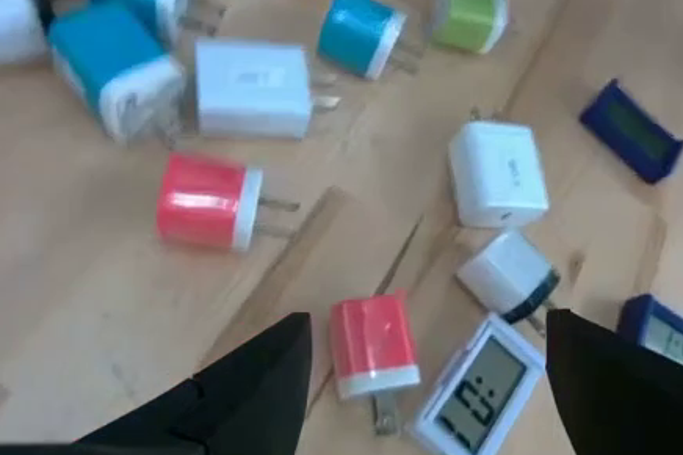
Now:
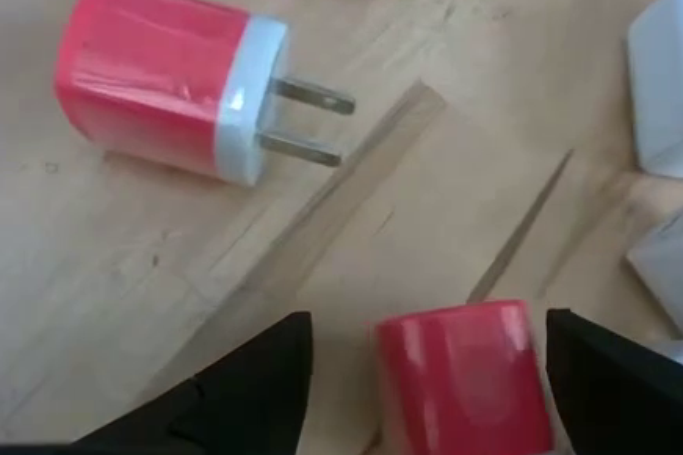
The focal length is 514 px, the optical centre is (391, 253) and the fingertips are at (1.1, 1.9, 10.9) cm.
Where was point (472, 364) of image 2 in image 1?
[375, 322]
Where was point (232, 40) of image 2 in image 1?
[240, 181]
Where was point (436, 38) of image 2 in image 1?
[339, 160]
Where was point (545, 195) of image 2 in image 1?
[408, 242]
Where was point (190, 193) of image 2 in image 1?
[211, 260]
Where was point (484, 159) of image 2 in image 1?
[372, 226]
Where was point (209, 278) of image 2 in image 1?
[226, 303]
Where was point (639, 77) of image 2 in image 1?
[455, 174]
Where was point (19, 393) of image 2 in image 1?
[133, 372]
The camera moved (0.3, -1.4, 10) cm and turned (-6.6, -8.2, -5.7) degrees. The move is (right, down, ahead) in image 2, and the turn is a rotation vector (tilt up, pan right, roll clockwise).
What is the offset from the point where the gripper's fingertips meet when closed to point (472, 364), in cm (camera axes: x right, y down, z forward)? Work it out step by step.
Match in image 1: (375, 322)
Lens distortion: small
With the camera's turn undone = (375, 322) rotated by (6.6, 8.2, 5.7) degrees = (445, 264)
Shift in y = 264 - 364 = -100 px
Pixels from centre = 264 - 253 = 11 px
Depth = (focal length * move down - pixels from centre * move ahead) / shift = (514 * (-1.4) - 11 * 10) / (-100) = (-719.6 - 110) / (-100) = -829.6 / (-100) = 8.3 cm
Right of the camera = (x - centre x) * depth / focal length = (472 - 391) * 8.3 / 514 = 1.3 cm
Down from the camera = (y - centre y) * depth / focal length = (364 - 253) * 8.3 / 514 = 1.8 cm
Offset = (right, down, depth) - fingertips = (1.3, 1.8, 8.3) - (1.1, 1.9, 10.9) = (0.2, -0.1, -2.6) cm
Between the fingers? yes
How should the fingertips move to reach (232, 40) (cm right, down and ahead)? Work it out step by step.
Match in image 1: (240, 181)
Lens distortion: small
With the camera's turn undone = (240, 181) rotated by (6.6, 8.2, 5.7) degrees = (325, 111)
Shift in x = 325 - 232 = 93 px
Pixels from centre = 325 - 391 = -66 px
Depth = (focal length * move right - pixels from centre * move ahead) / shift = (514 * 0.3 - (-66) * 10) / 93 = (154.2 - (-660)) / 93 = 814.2 / 93 = 8.8 cm
Right of the camera = (x - centre x) * depth / focal length = (232 - 391) * 8.8 / 514 = -2.7 cm
Down from the camera = (y - centre y) * depth / focal length = (40 - 253) * 8.8 / 514 = -3.6 cm
Offset = (right, down, depth) - fingertips = (-2.7, -3.6, 8.8) - (1.1, 1.9, 10.9) = (-3.8, -5.5, -2.1) cm
Between the fingers? no
